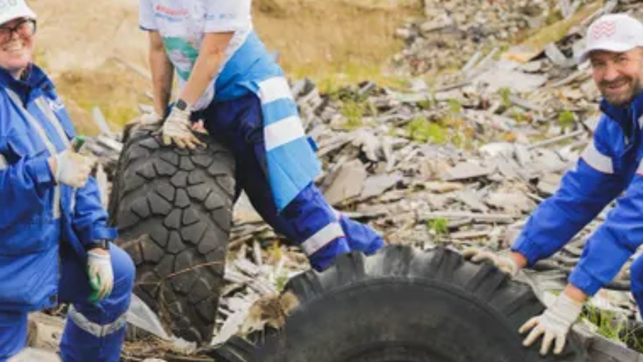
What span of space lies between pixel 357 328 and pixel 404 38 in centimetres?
1943

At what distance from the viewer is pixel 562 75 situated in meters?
14.3

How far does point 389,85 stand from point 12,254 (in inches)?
440

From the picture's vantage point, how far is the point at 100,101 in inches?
640

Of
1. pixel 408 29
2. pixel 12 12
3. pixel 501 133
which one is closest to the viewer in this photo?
pixel 12 12

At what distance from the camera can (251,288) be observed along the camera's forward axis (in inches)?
267

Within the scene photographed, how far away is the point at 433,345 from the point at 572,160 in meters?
6.11

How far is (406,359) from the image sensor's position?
3932mm

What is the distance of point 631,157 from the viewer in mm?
4455

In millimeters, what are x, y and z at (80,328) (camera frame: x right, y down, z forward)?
(-1069, 655, 4416)

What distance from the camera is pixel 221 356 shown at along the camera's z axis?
13.3 feet

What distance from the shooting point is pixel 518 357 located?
3.76 meters

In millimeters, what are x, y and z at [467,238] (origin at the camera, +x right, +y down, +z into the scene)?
(1152, 455, 7731)

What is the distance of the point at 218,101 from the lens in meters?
5.62

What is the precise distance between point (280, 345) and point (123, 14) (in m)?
17.1

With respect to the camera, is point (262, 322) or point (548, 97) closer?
point (262, 322)

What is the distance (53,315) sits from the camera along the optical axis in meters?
5.48

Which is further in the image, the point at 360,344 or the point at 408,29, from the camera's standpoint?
the point at 408,29

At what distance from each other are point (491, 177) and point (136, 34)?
12.2 metres

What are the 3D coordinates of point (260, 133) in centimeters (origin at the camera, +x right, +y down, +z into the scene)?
(-34, -27, 552)

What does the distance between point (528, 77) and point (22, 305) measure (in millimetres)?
11705

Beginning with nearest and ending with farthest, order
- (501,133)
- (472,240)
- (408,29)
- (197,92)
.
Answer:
(197,92) → (472,240) → (501,133) → (408,29)

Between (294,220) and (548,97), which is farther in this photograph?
(548,97)
